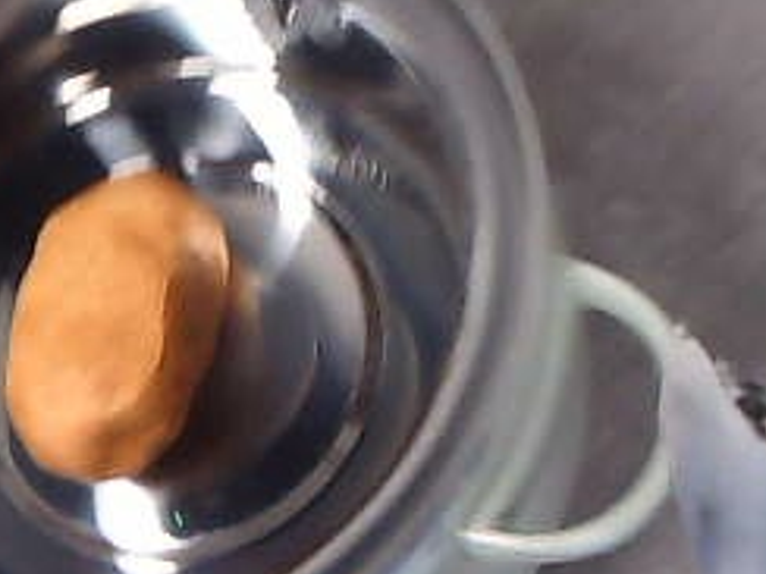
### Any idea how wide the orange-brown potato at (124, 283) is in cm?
5.6 cm

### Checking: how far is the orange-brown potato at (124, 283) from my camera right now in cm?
38.4 cm

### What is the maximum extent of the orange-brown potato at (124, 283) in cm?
8.5 cm

